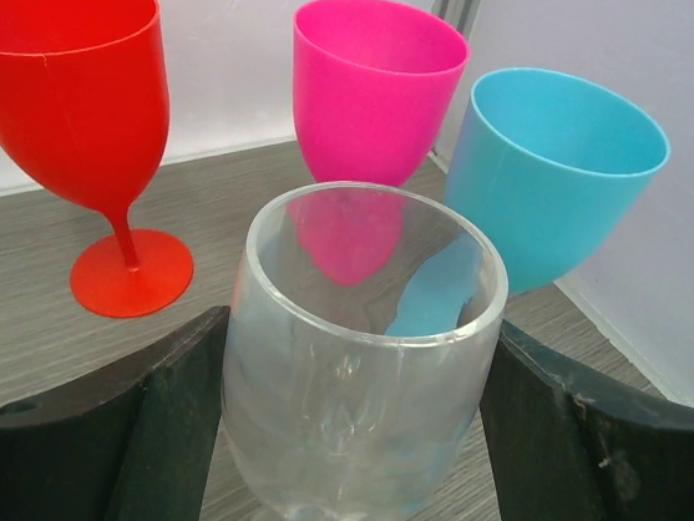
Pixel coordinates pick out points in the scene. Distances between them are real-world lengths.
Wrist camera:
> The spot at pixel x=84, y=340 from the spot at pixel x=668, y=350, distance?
16.2in.
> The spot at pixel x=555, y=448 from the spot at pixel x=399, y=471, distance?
1.5in.
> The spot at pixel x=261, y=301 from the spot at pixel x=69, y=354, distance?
8.9in.
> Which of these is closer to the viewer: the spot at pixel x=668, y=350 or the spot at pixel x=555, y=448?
The spot at pixel x=555, y=448.
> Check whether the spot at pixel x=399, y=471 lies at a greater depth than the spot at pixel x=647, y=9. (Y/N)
N.
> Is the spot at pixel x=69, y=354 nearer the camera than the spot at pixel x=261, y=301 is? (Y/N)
N.
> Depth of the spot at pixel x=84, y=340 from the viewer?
11.1in.
